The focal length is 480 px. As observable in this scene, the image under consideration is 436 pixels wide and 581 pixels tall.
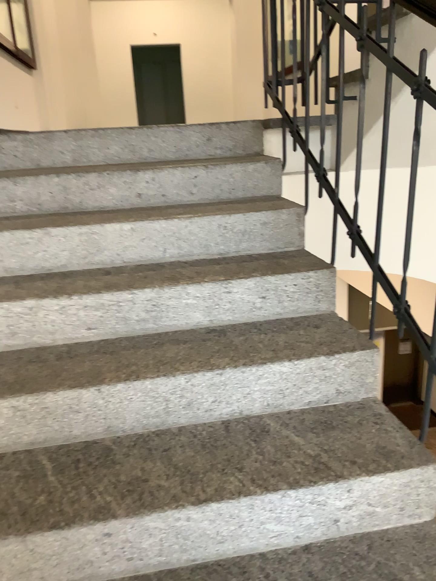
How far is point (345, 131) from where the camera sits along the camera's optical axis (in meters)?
2.25

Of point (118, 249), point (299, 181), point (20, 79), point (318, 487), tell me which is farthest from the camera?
point (20, 79)

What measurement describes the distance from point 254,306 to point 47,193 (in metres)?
0.97

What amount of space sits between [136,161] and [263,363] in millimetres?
1199

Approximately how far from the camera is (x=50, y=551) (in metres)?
1.00

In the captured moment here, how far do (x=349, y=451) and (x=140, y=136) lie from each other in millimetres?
1697

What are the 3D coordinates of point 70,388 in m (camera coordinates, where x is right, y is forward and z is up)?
(-0.37, 1.23, -0.26)

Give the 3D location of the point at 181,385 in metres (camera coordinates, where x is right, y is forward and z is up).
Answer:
(-0.09, 1.28, -0.27)

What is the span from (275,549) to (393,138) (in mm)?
1696

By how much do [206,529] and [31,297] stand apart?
32.8 inches

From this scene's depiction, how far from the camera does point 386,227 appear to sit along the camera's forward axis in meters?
2.42

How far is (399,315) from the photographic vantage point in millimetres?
1332

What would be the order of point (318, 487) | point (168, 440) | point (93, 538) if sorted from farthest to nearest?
point (168, 440), point (318, 487), point (93, 538)

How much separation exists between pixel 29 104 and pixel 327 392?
4610 mm

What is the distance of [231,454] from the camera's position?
1.17 m

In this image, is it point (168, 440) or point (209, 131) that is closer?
point (168, 440)

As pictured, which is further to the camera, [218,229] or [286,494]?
[218,229]

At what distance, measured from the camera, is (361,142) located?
2.18 meters

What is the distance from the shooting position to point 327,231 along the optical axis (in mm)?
2447

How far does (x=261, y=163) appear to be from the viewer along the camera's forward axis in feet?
7.11

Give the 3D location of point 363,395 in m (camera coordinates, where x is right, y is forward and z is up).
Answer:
(0.42, 1.37, -0.32)

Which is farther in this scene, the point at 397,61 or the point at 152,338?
the point at 152,338

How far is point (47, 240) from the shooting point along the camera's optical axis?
1.70m
